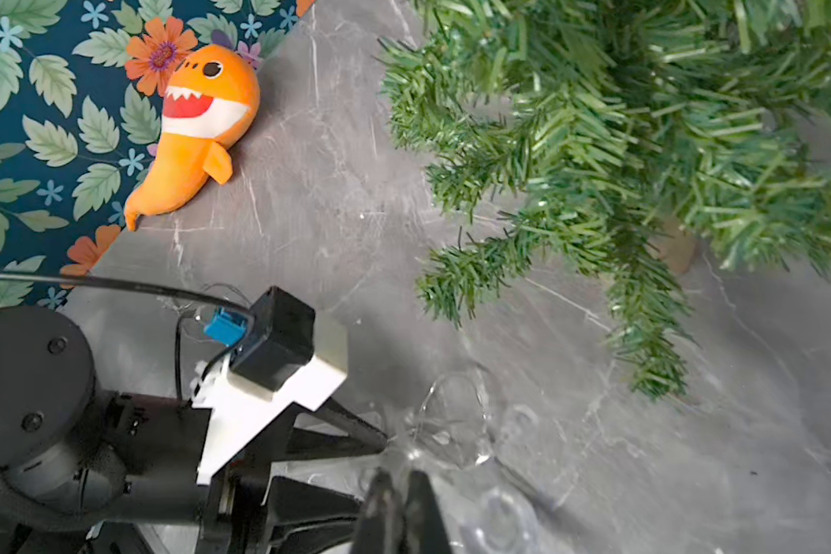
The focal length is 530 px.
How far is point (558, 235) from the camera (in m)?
0.263
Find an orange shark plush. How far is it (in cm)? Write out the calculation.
Position in the image: (212, 98)
Edge pixels: (173, 209), (229, 49)
Apparent size = sqrt((229 - 173)^2 + (209 - 49)^2) = 170 px
Physical size ≈ 18.8 cm
Distance from the camera = focal length * physical size / apparent size = 530 * 18.8 / 170 = 58.6 cm
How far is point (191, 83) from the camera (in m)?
0.604
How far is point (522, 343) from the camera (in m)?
0.403
